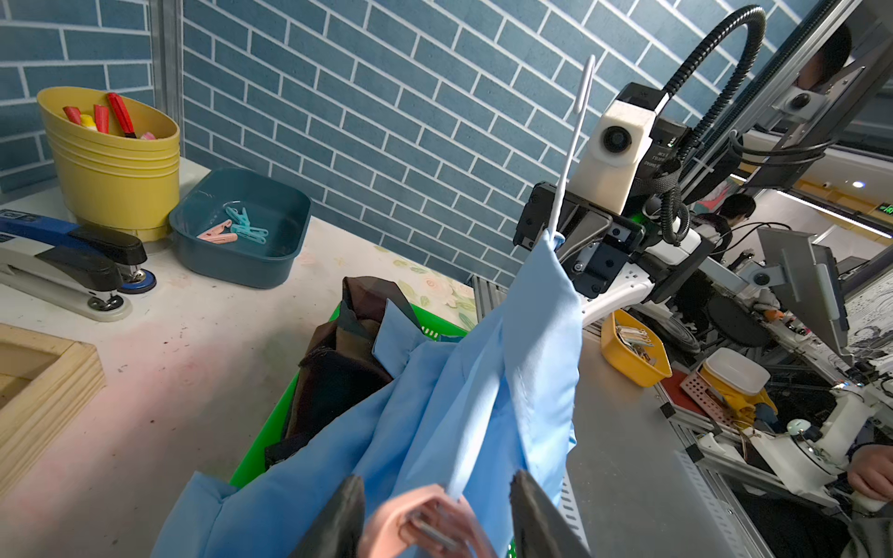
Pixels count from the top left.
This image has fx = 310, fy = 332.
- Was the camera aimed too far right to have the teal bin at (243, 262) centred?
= yes
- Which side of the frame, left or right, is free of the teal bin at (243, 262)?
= right
